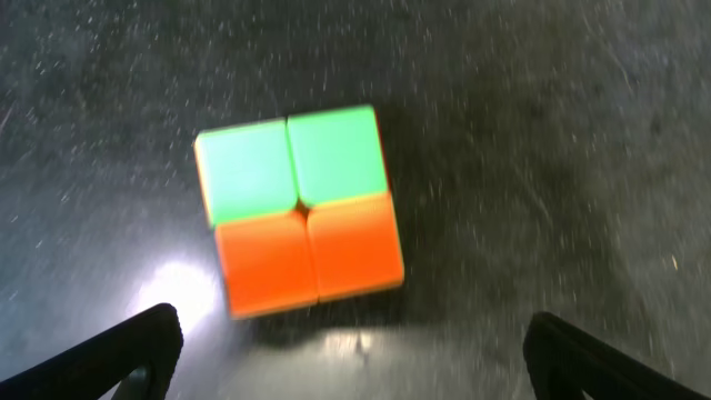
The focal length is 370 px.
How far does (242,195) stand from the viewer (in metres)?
0.103

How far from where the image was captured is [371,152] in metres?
0.105

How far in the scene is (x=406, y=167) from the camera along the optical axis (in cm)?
15.1

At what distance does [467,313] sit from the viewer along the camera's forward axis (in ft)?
0.506

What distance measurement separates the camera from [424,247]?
0.499 ft

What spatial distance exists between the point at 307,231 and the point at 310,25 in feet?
0.298

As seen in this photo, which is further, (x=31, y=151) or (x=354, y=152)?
(x=31, y=151)

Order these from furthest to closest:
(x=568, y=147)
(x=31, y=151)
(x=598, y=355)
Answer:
(x=568, y=147) > (x=31, y=151) > (x=598, y=355)

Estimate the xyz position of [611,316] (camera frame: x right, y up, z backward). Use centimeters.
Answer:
(11.6, -5.0, -16.2)

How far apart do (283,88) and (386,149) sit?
48 mm

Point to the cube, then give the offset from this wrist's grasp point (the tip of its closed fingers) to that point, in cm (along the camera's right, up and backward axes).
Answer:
(301, 211), offset (-1.5, 2.8, -0.6)

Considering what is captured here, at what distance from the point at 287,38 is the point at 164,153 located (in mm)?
67

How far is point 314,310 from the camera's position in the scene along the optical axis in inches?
5.81

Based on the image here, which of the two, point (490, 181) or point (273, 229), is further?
point (490, 181)

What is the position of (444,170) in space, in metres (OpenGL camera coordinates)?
(0.038, 0.014, -0.153)

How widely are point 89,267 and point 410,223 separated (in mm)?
127

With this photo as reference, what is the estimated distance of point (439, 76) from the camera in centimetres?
15.2

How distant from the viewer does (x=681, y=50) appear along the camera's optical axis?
164 mm
